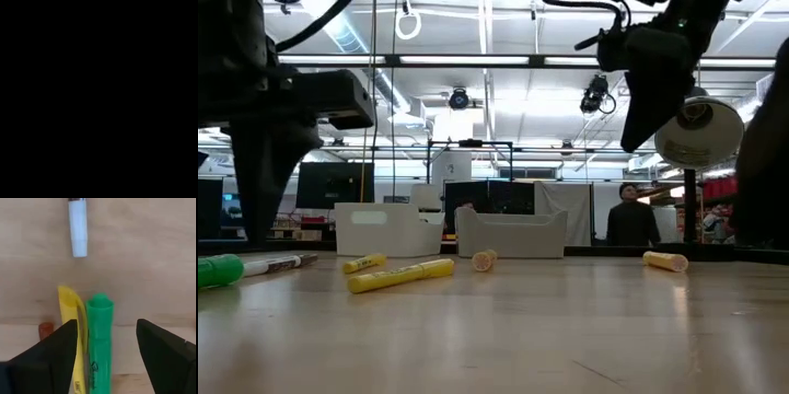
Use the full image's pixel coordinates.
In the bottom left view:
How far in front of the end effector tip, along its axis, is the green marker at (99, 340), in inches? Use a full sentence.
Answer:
The remaining forward travel before the fingers are even with the green marker at (99, 340) is 0.3 inches.
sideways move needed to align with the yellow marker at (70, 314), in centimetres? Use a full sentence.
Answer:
In the left-right direction, the yellow marker at (70, 314) is displaced from the claw by 2.5 centimetres to the left.
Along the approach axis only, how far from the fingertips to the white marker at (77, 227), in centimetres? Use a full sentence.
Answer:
To be level with the white marker at (77, 227), the gripper must still advance 1.6 centimetres.
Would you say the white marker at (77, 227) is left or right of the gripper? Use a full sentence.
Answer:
In this image, the white marker at (77, 227) sits on the gripper's left.
